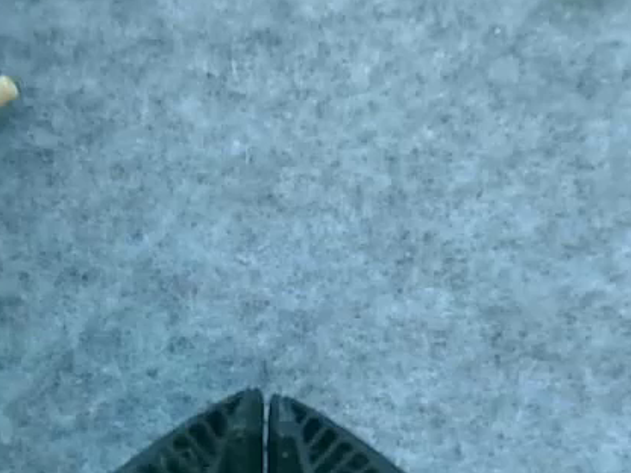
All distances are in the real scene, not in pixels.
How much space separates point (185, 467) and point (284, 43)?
0.095 meters

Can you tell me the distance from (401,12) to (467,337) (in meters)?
0.072

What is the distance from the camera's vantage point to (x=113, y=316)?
0.147 m

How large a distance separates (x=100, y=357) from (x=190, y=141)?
5.1 centimetres

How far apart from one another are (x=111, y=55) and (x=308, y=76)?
4.7 cm

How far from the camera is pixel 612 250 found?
135 millimetres

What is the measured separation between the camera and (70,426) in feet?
0.467

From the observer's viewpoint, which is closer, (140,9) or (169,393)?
(169,393)

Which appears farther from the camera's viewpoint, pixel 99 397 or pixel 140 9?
pixel 140 9

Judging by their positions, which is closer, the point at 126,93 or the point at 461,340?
the point at 461,340

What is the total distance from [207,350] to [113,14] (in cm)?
8.2

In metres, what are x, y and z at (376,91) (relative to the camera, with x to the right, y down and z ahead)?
(0.013, -0.031, 0.150)

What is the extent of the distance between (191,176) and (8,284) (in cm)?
4.7

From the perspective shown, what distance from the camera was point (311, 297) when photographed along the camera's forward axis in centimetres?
14.2

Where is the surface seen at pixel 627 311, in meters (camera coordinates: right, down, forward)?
(0.060, 0.015, 0.132)

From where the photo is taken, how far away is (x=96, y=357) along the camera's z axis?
0.476 feet

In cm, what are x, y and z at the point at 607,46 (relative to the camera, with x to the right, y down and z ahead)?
(6.0, -3.9, 14.5)

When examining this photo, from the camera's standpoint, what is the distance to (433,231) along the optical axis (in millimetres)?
141

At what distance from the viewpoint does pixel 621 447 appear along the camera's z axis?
0.127 m

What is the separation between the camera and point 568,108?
5.64 inches

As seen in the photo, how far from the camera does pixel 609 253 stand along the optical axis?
5.33 inches
